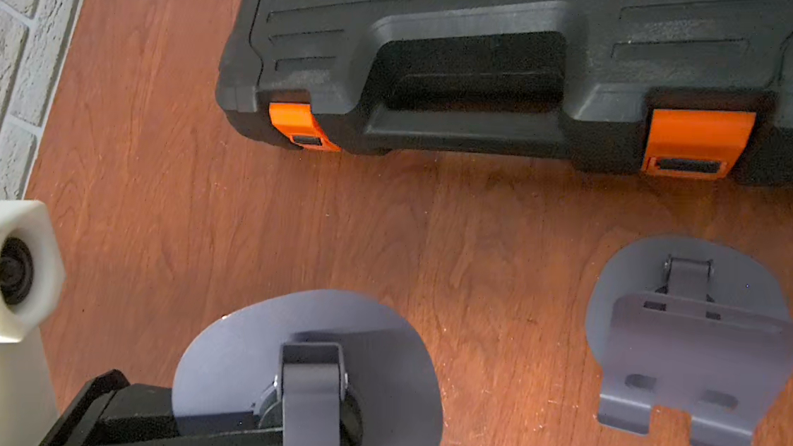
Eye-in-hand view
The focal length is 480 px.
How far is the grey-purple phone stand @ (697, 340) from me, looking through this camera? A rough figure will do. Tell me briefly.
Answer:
The distance between the lens and the grey-purple phone stand @ (697, 340) is 0.18m.
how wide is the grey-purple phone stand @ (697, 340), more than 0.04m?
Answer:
yes
